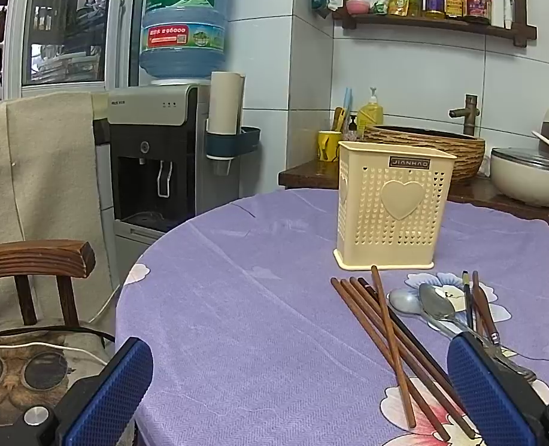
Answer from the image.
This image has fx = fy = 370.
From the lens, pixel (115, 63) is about 103.8 cm away.
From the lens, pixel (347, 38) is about 129.5 cm away.
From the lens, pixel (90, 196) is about 102.3 cm away.
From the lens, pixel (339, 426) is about 22.1 cm away.
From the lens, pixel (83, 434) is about 6.5 cm away.
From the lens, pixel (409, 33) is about 118.9 cm away.
